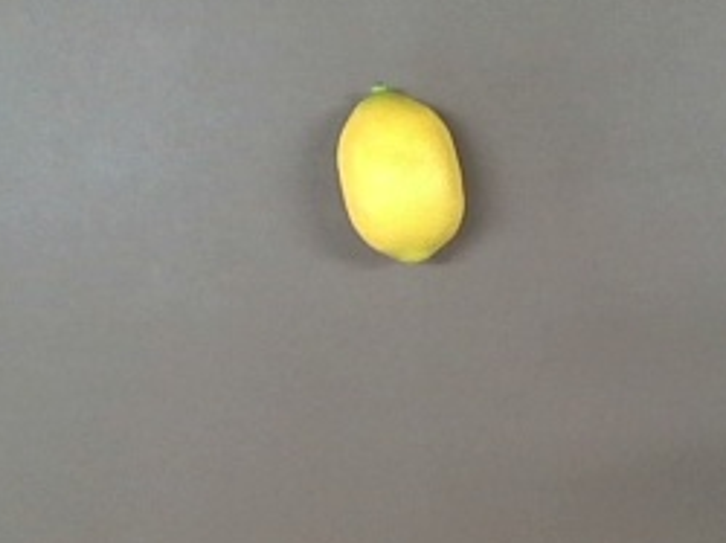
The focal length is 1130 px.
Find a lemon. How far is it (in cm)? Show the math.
Location: (399, 161)
Endpoints: (386, 89), (414, 261)
Size in the image = √((414 - 386)² + (261 - 89)²) = 174 px
Actual size ≈ 8.8 cm
Depth = focal length · actual size / size in the image = 1130 · 8.8 / 174 = 57.1 cm
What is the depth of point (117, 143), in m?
0.619
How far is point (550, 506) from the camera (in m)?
0.645
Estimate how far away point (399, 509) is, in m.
0.647
